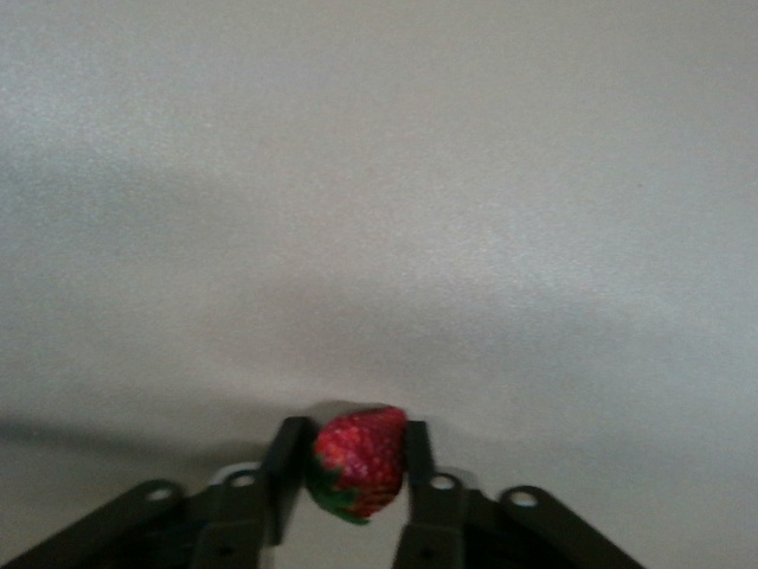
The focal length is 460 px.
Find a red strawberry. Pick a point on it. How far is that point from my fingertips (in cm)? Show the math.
Where the fingertips would meet: at (353, 463), depth ≈ 16.4 cm
Red strawberry: at (357, 467), depth ≈ 13.5 cm
Forward = object depth - fingertip depth = 13.5 - 16.4 = -2.9 cm
Right of the fingertips ≈ 0.3 cm
Down from the fingertips ≈ -1.0 cm
Straight-line distance = sqrt(forward^2 + right^2 + down^2) = sqrt((-2.9)^2 + 0.3^2 + (-1.0)^2) = 3.1 cm
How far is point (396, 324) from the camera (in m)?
0.157
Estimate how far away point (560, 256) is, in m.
0.167
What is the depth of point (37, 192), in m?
0.131
